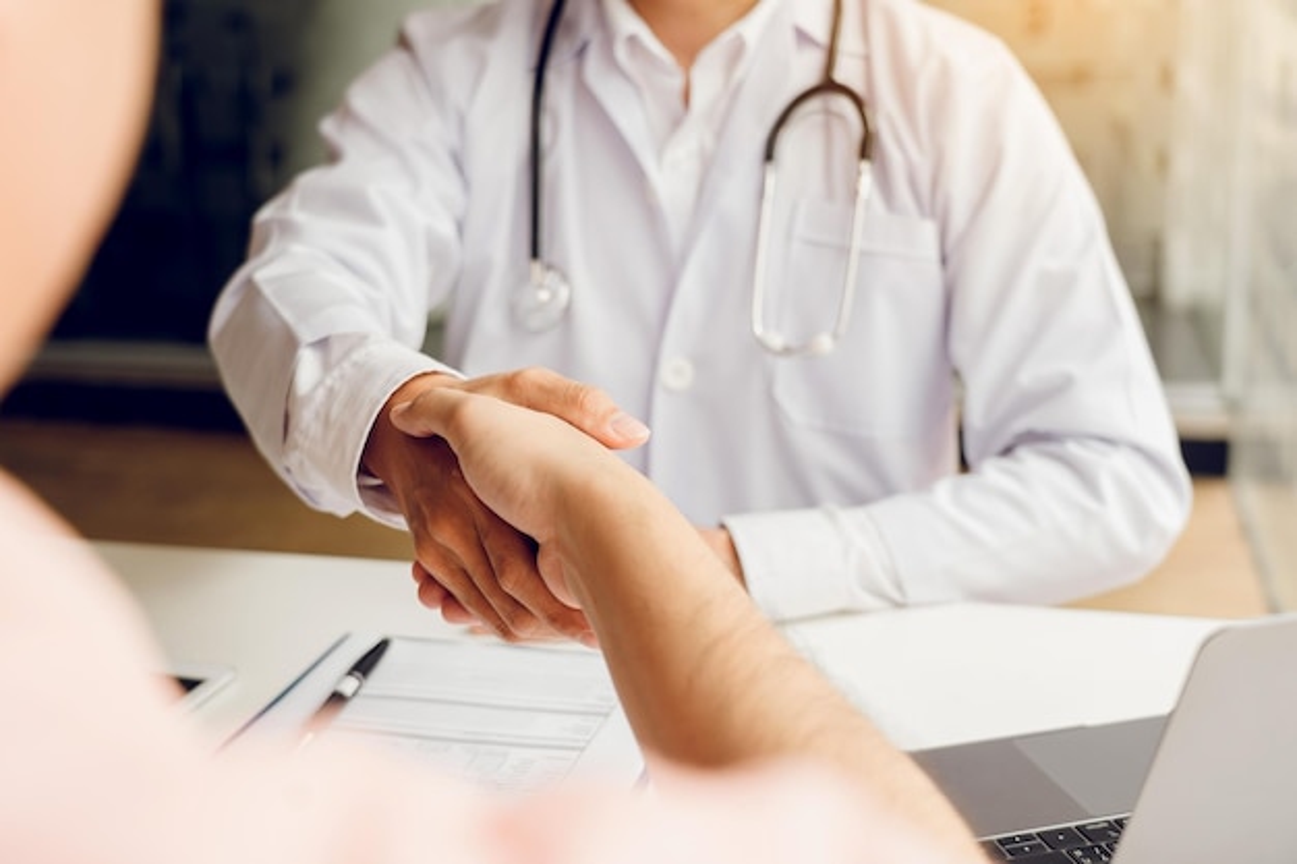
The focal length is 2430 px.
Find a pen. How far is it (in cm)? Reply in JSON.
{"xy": [347, 688], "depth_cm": 145.7}
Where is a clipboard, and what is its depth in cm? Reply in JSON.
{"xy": [473, 707], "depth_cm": 144.3}
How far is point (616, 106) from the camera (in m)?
1.925
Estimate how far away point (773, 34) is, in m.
1.926
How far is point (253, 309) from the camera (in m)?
1.804
